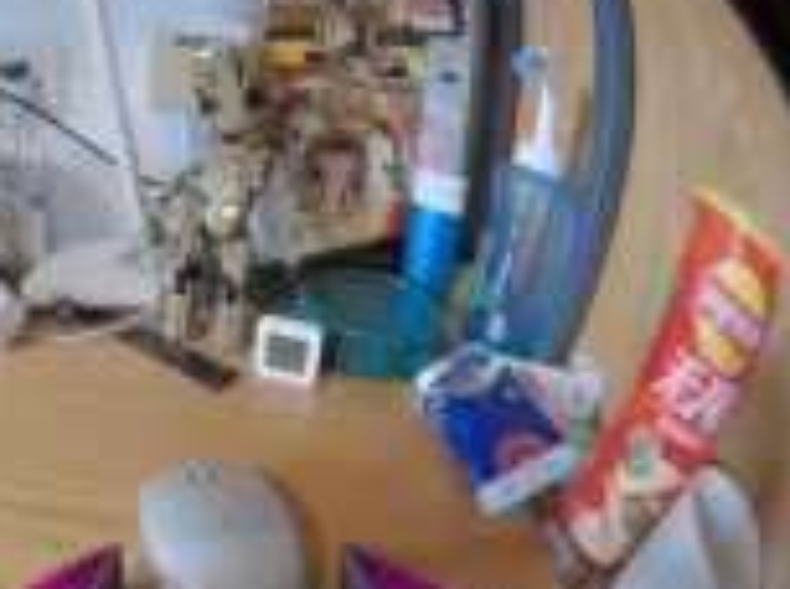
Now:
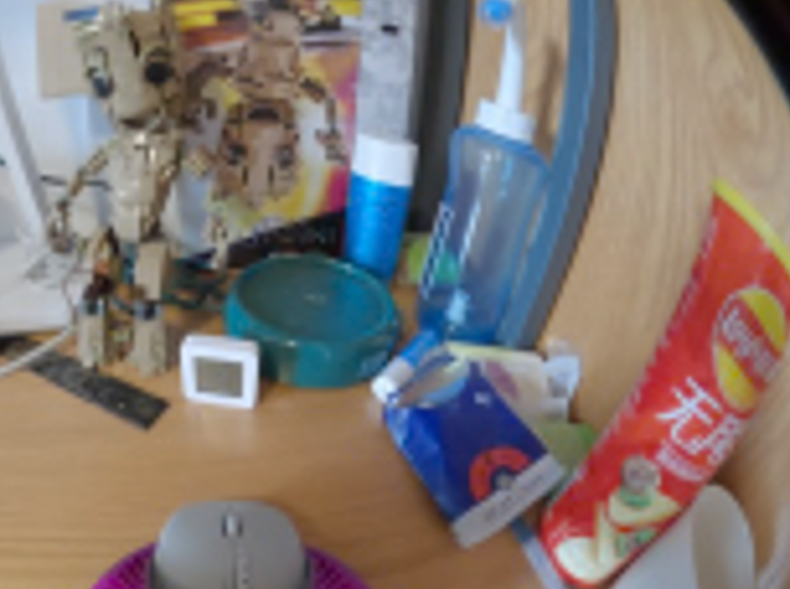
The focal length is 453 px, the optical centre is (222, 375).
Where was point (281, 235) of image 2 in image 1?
[347, 253]
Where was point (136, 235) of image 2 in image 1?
[226, 232]
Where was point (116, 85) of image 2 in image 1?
[221, 104]
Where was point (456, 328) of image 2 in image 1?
[495, 343]
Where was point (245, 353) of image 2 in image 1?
[311, 332]
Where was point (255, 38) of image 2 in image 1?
[336, 78]
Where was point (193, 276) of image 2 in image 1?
[269, 280]
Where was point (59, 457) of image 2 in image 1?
[137, 405]
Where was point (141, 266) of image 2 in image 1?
[228, 258]
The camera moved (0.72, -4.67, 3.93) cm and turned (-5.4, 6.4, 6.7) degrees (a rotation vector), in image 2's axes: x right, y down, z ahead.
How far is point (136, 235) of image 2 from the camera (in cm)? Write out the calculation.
In image 1: (226, 232)
Lens distortion: small
With the camera's turn undone = (226, 232) rotated by (5.4, -6.4, -6.7) degrees = (154, 186)
Parallax in y = 186 − 235 = -49 px
Pixels from centre = 186 − 375 = -189 px
Depth = (focal length × move down − pixels from centre × move ahead) ÷ parallax = (453 × (-4.67) − (-189) × 3.93) ÷ (-49) = (-2115.51 − (-742.77)) ÷ (-49) = -1372.74 ÷ (-49) = 28.0 cm
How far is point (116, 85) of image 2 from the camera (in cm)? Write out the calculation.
In image 1: (221, 104)
Lens distortion: too large to triangulate
Depth by eye ≈ 22.7 cm
